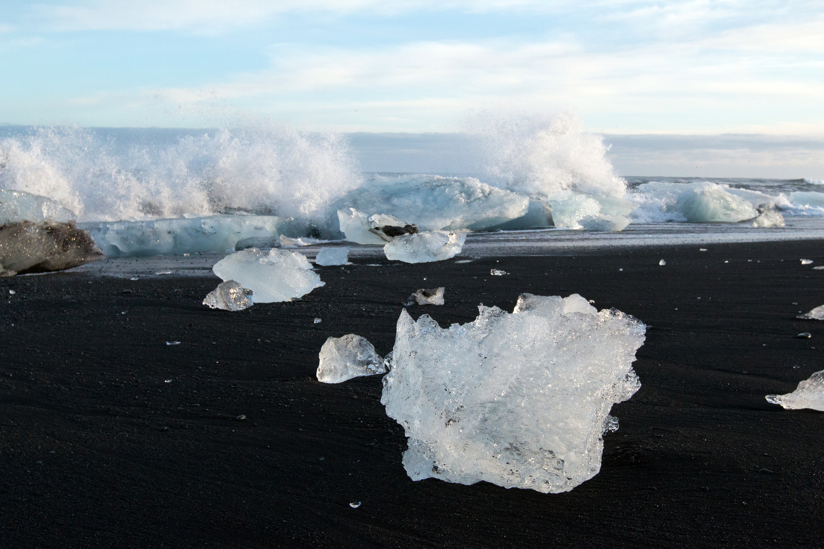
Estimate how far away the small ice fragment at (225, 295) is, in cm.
380.3
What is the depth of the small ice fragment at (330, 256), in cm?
571.5
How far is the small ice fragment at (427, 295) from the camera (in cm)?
397.3
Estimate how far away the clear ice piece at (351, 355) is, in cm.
254.9
